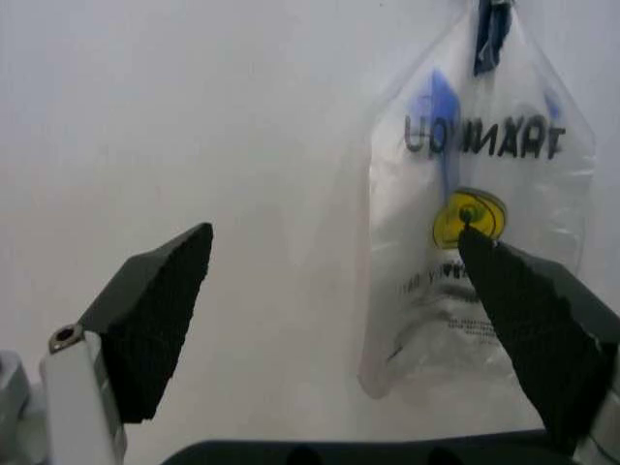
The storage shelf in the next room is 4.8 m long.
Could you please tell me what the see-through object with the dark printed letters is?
It is a plastic bag.
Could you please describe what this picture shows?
A clear plastic bag with dark lettering and a yellow smiley face lies on a pale surface, with the dark, ribbed fingers of a gripper reaching in from both sides.
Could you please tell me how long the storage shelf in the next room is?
The storage shelf in the next room is 4.8 m long.
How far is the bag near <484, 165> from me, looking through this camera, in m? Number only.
0.403
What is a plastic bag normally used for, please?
It is normally used for holding and carrying things such as shopping.
